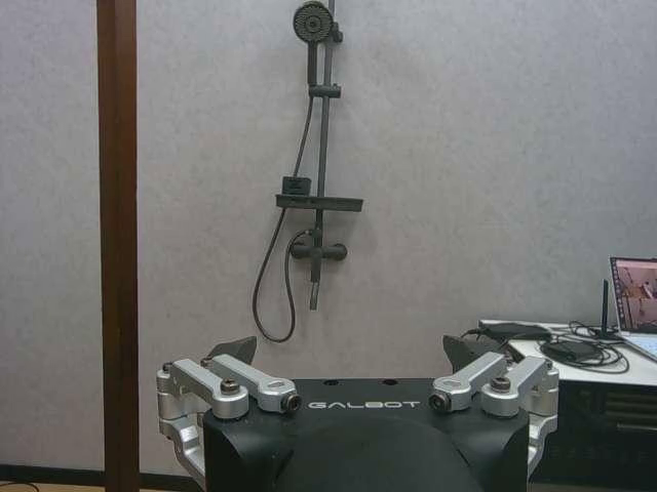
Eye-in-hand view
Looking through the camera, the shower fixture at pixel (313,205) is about one thousand one hundred four millimetres away.
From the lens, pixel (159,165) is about one thousand two hundred eleven millimetres away.
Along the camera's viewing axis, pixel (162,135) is one thousand two hundred one millimetres out.
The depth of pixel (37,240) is one thousand two hundred thirty-six millimetres.
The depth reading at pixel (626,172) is one thousand one hundred forty-six millimetres.
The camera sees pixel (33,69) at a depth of one thousand one hundred eighty-five millimetres.
